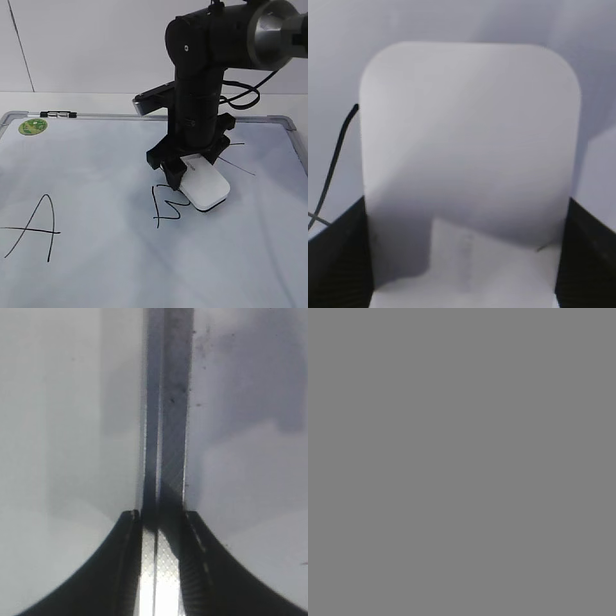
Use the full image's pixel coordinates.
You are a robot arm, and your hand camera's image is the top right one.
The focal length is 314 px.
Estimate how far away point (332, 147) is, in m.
0.146
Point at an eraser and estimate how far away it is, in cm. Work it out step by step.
Position in the image: (469, 160)
Opposite edges: (363, 175), (572, 175)
Size in the image = 572 - 363 = 209 px
True size: about 5.9 cm
Depth = focal length * true size / size in the image = 314 * 5.9 / 209 = 8.9 cm
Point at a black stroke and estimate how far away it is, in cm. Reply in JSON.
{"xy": [330, 173], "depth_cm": 14.9}
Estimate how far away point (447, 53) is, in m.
0.083
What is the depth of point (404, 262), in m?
0.098
